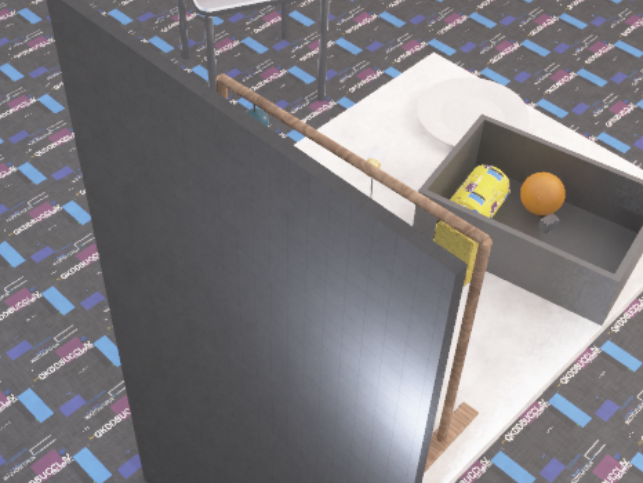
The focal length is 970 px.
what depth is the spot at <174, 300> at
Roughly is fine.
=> 1.6 m
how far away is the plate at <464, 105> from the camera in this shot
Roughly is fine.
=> 2.1 m
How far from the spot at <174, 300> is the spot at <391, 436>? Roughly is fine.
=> 0.5 m
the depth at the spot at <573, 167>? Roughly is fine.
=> 1.9 m
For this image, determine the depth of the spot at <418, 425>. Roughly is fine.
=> 1.2 m
